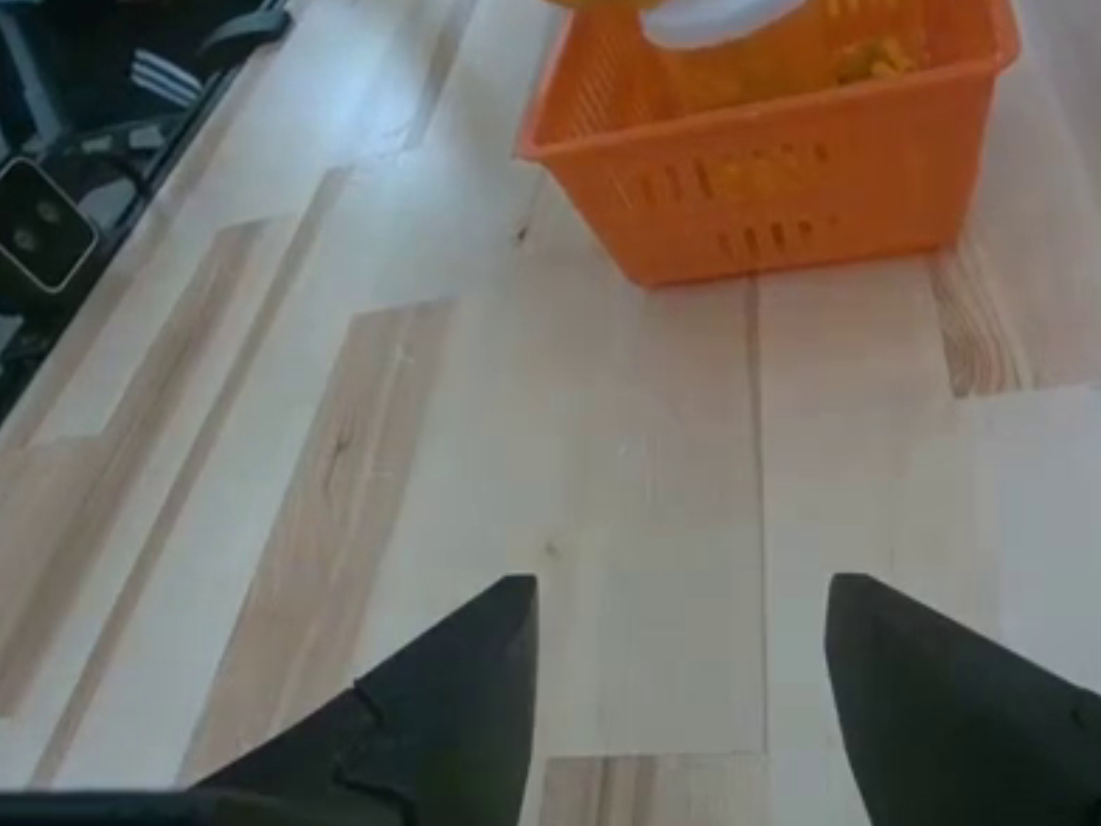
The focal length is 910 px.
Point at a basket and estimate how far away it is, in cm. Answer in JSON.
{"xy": [779, 113], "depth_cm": 20.7}
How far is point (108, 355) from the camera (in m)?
0.338
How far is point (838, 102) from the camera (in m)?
0.202
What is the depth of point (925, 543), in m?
0.188
